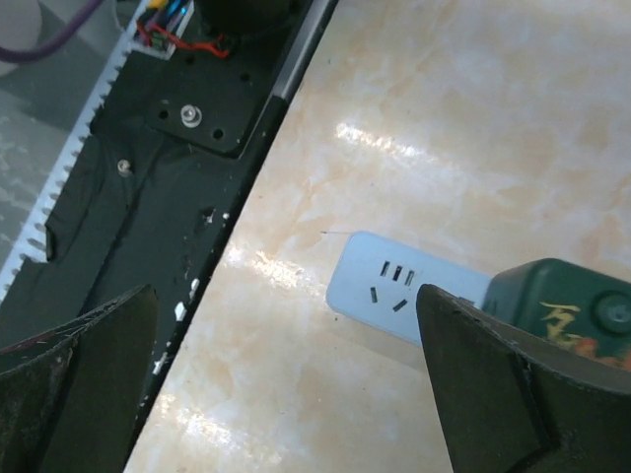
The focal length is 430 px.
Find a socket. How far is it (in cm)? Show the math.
Pixel: (381, 273)
Endpoints: (390, 333), (421, 251)
Apparent size = sqrt((421 - 390)^2 + (333 - 251)^2) = 88 px
Real size ≈ 4.3 cm
Distance = focal length * real size / apparent size = 430 * 4.3 / 88 = 21.0 cm
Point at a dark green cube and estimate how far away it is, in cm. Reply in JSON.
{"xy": [613, 320], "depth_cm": 13.8}
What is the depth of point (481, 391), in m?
0.099
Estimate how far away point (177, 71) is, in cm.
27.4
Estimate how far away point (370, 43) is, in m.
0.267
